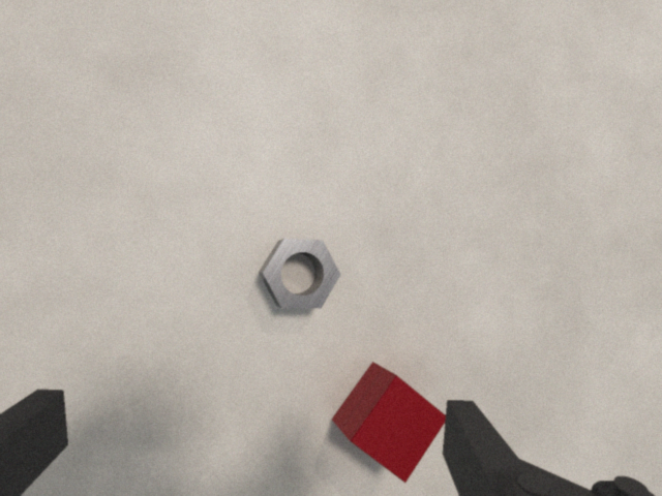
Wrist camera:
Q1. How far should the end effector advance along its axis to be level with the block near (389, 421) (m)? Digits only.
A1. 0.091

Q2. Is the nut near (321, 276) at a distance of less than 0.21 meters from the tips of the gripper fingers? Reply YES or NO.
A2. YES

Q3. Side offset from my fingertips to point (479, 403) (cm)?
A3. right by 10.0

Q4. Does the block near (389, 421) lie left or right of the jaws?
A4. right

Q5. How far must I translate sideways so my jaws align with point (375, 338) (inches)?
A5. right by 1.6

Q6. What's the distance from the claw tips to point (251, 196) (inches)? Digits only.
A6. 5.3

